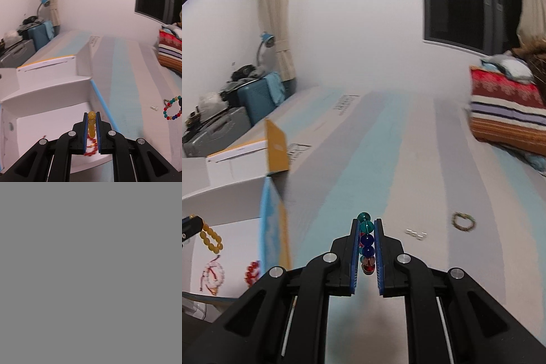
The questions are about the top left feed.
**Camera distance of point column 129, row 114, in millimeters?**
Roughly 345 mm.

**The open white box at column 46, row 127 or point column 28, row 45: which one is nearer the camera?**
The open white box at column 46, row 127.

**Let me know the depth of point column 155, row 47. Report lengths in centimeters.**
Roughly 93.9 cm.

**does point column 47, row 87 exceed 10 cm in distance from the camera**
Yes.

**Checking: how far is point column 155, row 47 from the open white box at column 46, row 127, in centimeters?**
Roughly 140.9 cm.

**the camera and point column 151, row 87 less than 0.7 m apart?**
Yes.

